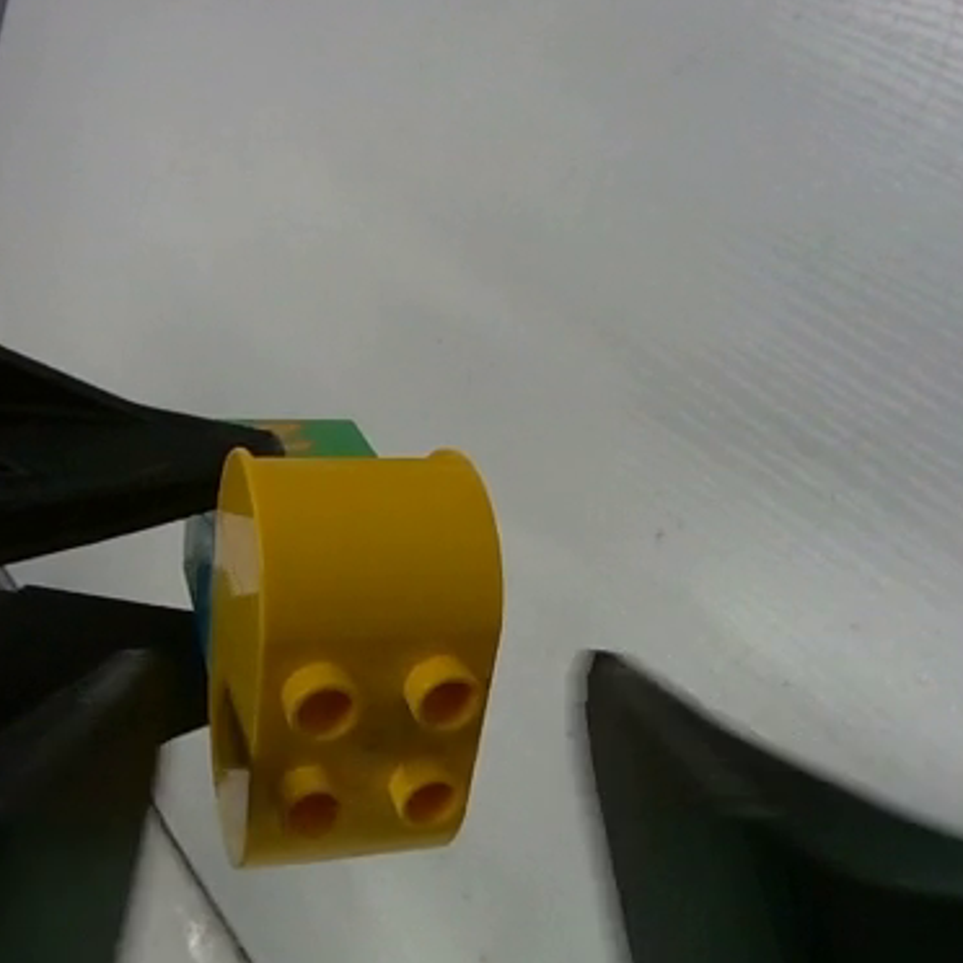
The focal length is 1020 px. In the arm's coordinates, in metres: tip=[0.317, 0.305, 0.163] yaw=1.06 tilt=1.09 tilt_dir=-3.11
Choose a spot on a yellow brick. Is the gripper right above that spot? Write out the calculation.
Yellow brick: pixel (353, 664)
Where the gripper would land: (369, 671)
Offset right in the image ≈ 0.018 m
Offset up in the image ≈ 0.004 m
Image right, in the arm's axes = (cos(yaw), sin(yaw)) = (cos(1.06), sin(1.06)) = (0.489, 0.872)
Image up, in the arm's axes = (-sin(yaw), cos(yaw)) = (-0.872, 0.489)
Move = offset right * image right + offset up * image up = 0.018 * (0.489, 0.872) + 0.004 * (-0.872, 0.489) = (0.005, 0.018) m
Goal = tip + move = (0.317, 0.305) + (0.005, 0.018) = (0.322, 0.323) m
Distance to move = sqrt(0.005^2 + 0.018^2) = 0.019 m
Lined up (within 0.02 m)? 0.019 < 0.02, so yes
